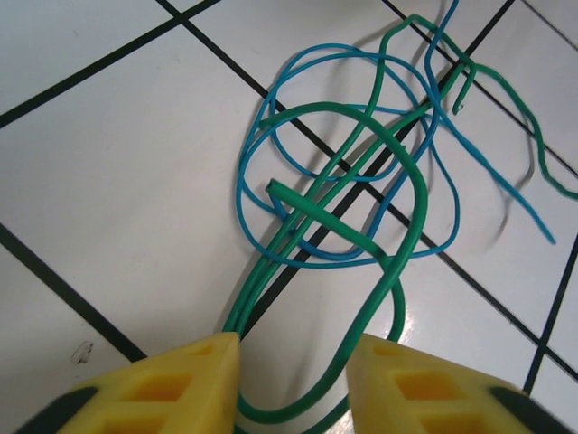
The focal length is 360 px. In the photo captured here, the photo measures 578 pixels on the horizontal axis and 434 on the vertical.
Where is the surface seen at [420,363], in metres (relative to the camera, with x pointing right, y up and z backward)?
(0.028, -0.030, -0.074)

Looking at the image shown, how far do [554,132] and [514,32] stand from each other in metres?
0.07

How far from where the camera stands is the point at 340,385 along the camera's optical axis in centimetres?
11.7

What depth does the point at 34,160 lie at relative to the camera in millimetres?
110

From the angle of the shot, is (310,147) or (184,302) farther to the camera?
(310,147)

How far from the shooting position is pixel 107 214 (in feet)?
0.37

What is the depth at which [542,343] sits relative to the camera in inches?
5.76

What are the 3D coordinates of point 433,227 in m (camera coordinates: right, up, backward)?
(0.061, -0.003, -0.149)

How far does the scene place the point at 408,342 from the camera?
12.8cm

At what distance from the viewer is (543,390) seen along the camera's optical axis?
13.9 centimetres

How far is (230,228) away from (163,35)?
0.271 feet

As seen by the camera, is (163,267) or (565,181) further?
(565,181)

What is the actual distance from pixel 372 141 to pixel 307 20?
6.6cm

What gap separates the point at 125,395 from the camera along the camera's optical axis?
6.5 cm

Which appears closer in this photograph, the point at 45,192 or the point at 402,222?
the point at 45,192

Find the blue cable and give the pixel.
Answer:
[242,181]

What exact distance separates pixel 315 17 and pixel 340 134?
0.06 meters

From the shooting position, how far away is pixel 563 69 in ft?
0.72
